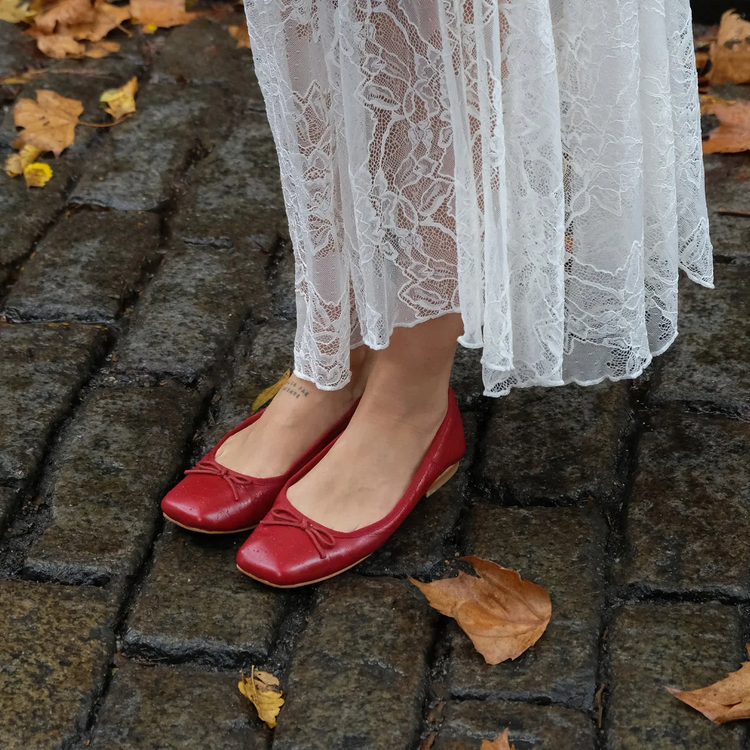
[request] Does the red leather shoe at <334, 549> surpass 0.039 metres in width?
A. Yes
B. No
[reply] A.
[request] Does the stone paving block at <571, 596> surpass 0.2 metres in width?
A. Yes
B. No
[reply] B.
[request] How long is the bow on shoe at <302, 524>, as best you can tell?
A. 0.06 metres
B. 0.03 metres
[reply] A.
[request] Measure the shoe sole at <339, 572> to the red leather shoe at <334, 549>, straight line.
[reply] 0.03 metres
